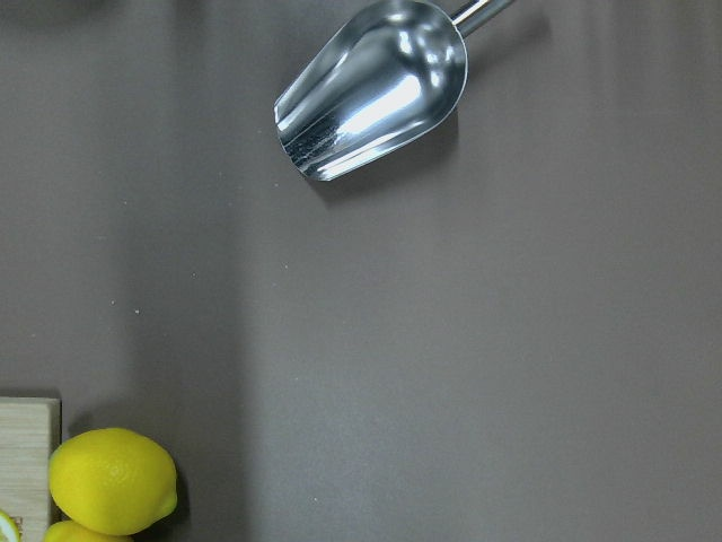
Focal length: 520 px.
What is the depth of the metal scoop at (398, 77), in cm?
36.8
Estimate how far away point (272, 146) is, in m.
0.402
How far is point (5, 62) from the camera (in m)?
0.395
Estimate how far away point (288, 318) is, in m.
0.402
